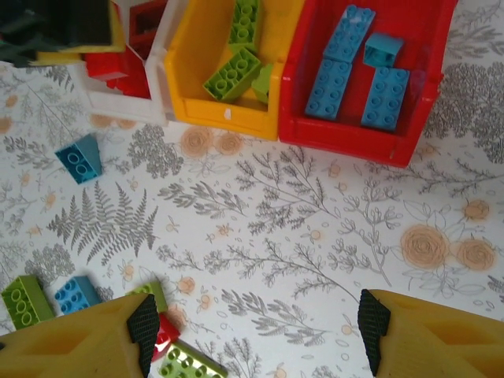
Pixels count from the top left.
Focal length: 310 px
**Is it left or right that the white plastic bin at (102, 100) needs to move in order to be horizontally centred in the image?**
right

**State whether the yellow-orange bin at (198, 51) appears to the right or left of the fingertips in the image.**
left

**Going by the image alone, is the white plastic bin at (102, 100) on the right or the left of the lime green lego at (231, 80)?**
left

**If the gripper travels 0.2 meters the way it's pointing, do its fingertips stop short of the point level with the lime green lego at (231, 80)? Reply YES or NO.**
YES

